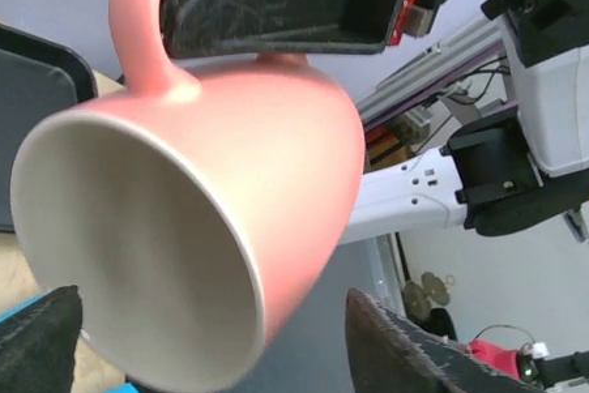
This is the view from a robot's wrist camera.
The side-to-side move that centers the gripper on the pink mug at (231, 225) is 0.6 centimetres to the right.
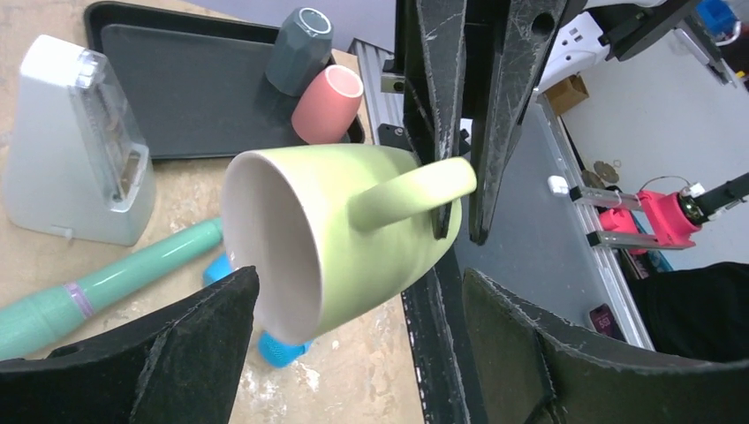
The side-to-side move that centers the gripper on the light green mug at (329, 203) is 0.9 centimetres to the left.
